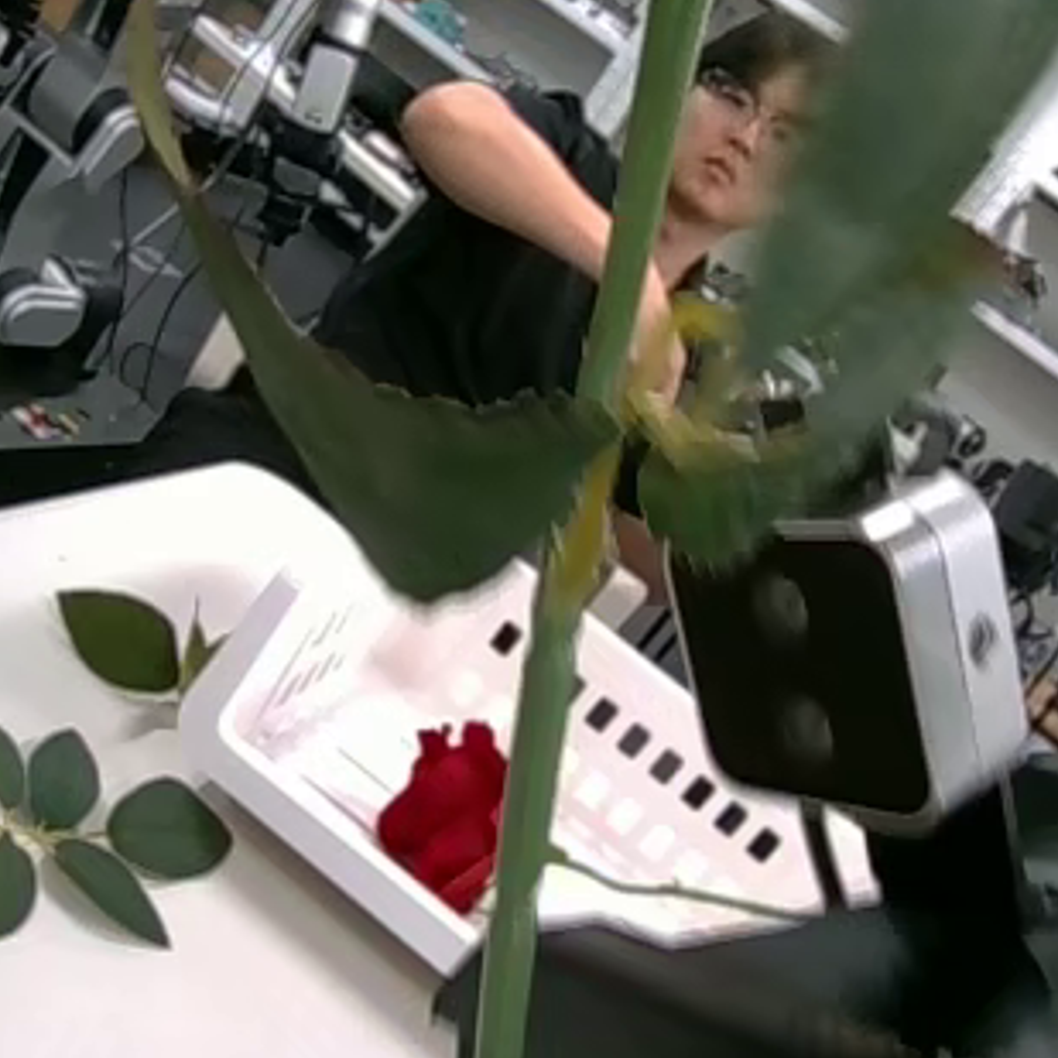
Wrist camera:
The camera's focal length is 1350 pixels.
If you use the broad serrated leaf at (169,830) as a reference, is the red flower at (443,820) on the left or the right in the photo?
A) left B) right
B
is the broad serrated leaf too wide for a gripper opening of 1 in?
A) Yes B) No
A
